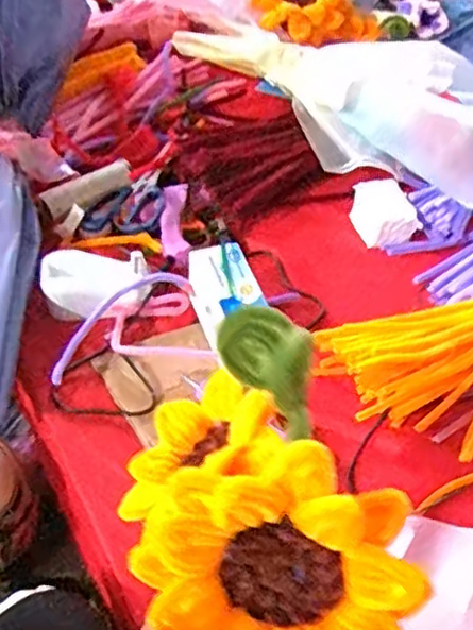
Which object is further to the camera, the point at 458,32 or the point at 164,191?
the point at 458,32

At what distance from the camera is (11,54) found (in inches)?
32.13

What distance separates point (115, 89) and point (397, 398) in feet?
1.82

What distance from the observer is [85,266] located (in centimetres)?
70.2

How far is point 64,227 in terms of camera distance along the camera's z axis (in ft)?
2.48

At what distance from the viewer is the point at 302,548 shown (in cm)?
25.7

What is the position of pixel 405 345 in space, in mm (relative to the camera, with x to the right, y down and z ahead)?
(143, 28, 594)

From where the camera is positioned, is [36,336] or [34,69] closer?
[36,336]

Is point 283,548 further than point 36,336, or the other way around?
point 36,336

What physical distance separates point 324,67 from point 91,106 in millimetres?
287

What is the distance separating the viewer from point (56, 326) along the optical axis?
705 mm

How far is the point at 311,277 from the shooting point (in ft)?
2.43

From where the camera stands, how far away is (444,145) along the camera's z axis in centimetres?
69.3

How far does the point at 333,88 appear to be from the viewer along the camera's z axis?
2.536 ft

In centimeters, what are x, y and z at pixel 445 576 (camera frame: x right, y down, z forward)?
(14.3, 17.8, 45.6)

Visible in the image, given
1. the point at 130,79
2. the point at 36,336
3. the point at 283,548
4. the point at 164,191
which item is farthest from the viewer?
the point at 130,79

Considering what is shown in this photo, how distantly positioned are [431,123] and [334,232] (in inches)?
5.52

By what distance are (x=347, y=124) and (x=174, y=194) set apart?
7.71 inches

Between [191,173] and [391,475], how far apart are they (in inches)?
15.14

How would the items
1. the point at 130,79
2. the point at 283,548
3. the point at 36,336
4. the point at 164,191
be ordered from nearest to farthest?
the point at 283,548
the point at 36,336
the point at 164,191
the point at 130,79

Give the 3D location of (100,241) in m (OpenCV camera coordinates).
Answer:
(-0.138, -0.071, 0.753)

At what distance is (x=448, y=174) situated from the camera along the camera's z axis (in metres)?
0.71

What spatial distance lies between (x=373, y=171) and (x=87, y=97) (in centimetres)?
36.7
